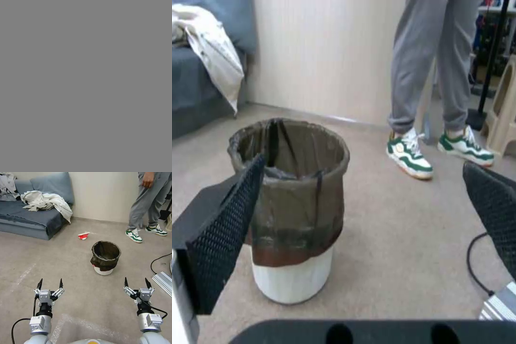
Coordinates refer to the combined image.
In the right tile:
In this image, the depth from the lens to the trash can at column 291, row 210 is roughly 16.2 inches.
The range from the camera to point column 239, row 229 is 3.7 inches.
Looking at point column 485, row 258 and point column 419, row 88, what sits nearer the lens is point column 485, row 258.
